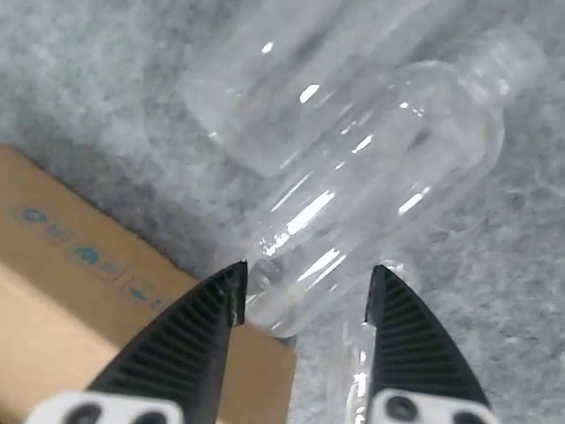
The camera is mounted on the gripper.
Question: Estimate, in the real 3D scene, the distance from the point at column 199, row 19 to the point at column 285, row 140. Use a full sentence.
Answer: The point at column 285, row 140 lies at a distance from the point at column 199, row 19 of about 5.1 centimetres.

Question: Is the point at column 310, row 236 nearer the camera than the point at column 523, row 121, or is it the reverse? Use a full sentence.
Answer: Looking at the point at column 310, row 236 and the point at column 523, row 121, what sits nearer the lens is the point at column 523, row 121.

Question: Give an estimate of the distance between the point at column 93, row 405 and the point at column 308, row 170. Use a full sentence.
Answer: A string stretched from the point at column 93, row 405 to the point at column 308, row 170 would measure 10.0 centimetres.

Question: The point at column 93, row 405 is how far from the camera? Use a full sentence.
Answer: The distance from the camera to the point at column 93, row 405 comes out to 7.2 centimetres.

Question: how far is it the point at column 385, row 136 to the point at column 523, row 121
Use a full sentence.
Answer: Measured in 3D, the distance from the point at column 385, row 136 to the point at column 523, row 121 is 4.4 centimetres.

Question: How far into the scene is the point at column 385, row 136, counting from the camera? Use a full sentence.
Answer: The picture puts the point at column 385, row 136 at a depth of 14.1 centimetres.

